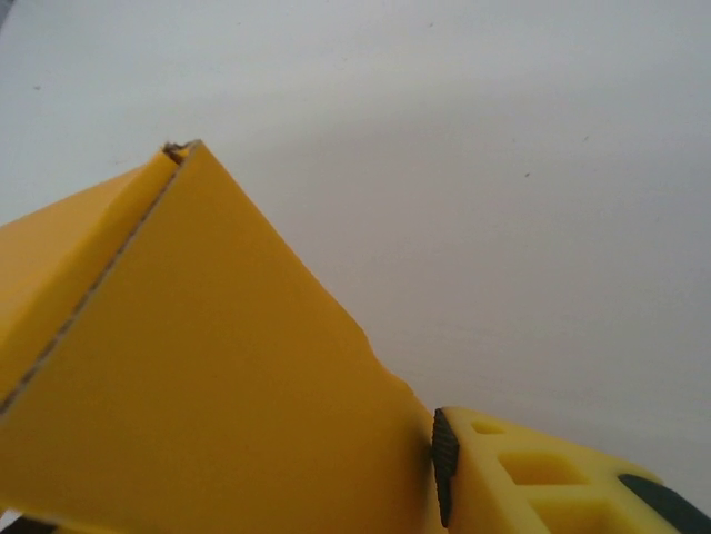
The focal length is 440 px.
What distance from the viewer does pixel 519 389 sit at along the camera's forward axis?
0.541ft

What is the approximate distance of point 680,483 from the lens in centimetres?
13.7

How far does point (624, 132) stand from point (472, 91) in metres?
0.072

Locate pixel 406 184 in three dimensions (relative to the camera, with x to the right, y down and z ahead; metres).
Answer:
(0.024, -0.041, 0.214)

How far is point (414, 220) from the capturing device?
8.12 inches

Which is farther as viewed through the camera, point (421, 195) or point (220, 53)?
point (220, 53)

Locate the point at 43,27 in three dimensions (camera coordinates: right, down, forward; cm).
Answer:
(-33.8, -25.7, 46.2)

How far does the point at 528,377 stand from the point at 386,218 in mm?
96

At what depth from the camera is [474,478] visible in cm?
6.7

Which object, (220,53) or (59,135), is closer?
(220,53)

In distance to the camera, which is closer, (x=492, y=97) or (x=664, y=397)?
(x=664, y=397)

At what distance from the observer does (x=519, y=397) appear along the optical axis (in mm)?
164

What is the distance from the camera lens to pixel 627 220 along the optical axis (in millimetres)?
167

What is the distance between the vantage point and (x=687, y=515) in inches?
2.19

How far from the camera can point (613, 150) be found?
0.177m

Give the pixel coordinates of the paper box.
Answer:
(200, 379)

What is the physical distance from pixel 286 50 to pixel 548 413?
26.1 cm

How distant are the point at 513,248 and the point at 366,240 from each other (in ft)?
0.228
